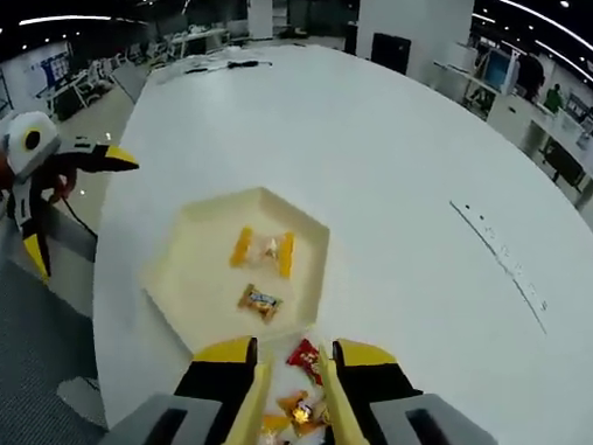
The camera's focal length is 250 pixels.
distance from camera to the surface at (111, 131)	2.36 meters
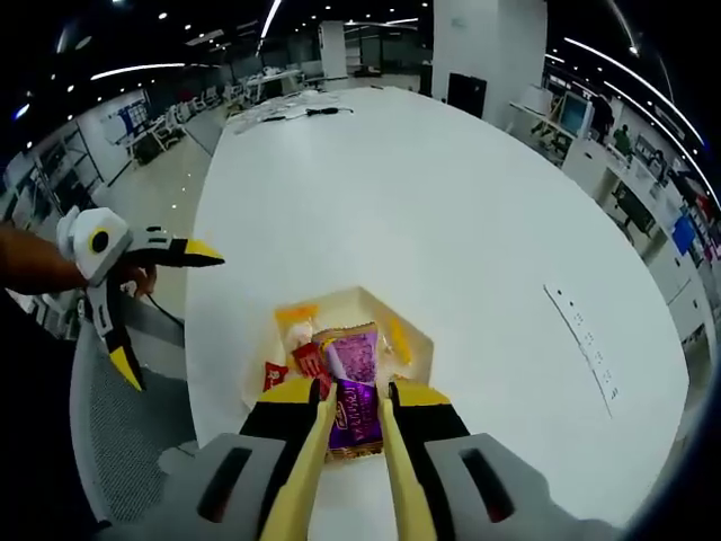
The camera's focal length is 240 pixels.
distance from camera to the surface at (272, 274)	0.36 meters
